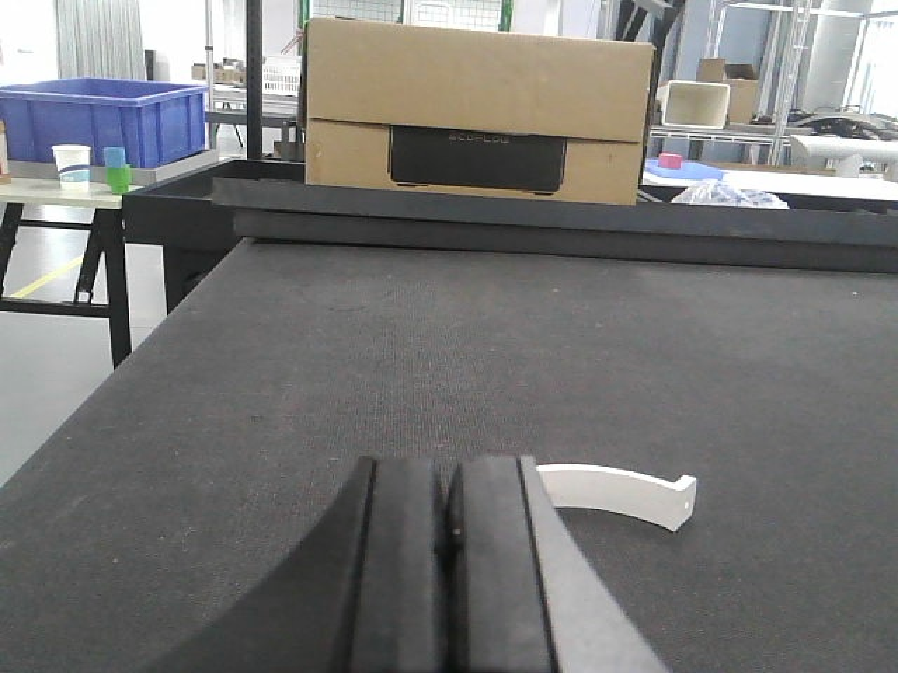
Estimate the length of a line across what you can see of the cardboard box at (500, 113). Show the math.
Physical span ~ 45.2 cm
Opposite edges: (308, 100), (645, 124)
Apparent span = sqrt((645 - 308)**2 + (124 - 100)**2) = 338 px
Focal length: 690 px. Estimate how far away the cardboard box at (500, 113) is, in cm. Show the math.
Distance = focal length * physical span / apparent span = 690 * 45.2 / 338 = 92.3 cm
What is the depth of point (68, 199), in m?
1.246
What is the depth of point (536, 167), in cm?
93.3
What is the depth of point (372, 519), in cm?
9.2
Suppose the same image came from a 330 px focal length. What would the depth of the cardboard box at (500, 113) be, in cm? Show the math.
Distance = focal length * physical span / apparent span = 330 * 45.2 / 338 = 44.1 cm
